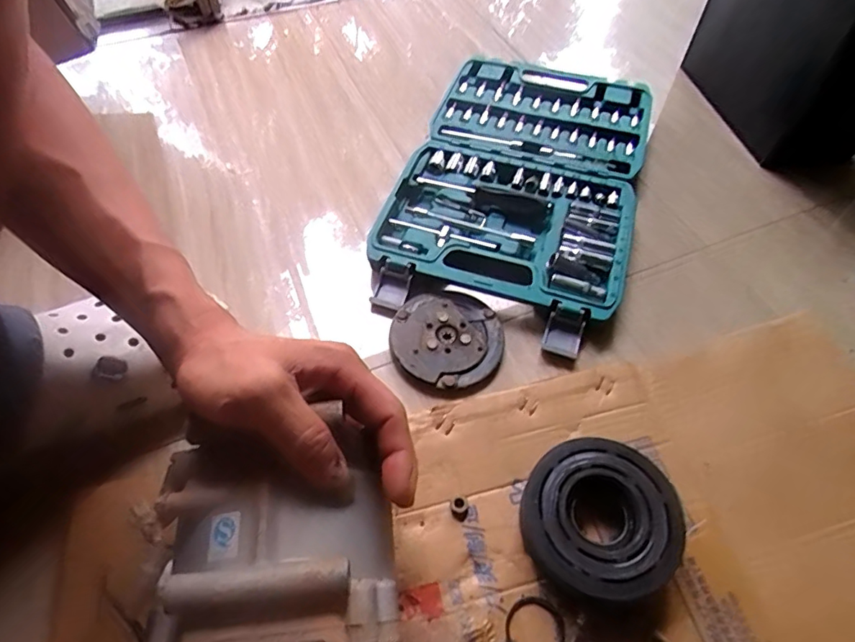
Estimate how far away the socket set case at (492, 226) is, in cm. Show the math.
Edges: (597, 77), (546, 352)
True size ≈ 30.7 cm
Size in the image = √((597 − 546)² + (352 − 77)²) = 280 px
Focal length ≈ 520 px
Depth = focal length × true size ÷ size in the image = 520 × 30.7 ÷ 280 = 57.0 cm
